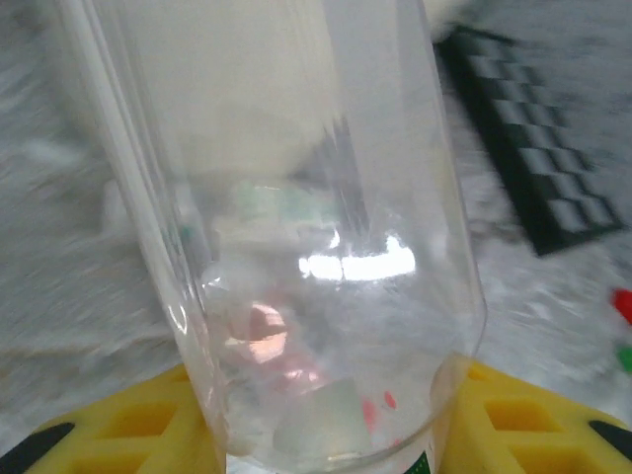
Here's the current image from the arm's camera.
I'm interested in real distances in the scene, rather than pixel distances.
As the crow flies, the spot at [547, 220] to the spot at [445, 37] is 12 in.
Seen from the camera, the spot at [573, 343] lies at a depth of 18 in.
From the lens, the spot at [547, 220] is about 19 in away.
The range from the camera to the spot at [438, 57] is 23 in.
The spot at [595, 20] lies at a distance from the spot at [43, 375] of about 33 in.
